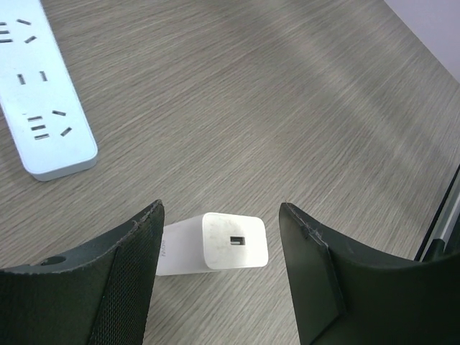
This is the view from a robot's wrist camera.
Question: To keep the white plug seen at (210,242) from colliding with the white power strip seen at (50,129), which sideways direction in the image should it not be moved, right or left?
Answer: Left

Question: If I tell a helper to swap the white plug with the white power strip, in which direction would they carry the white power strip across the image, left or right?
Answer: Right

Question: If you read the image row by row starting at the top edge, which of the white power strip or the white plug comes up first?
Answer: The white power strip

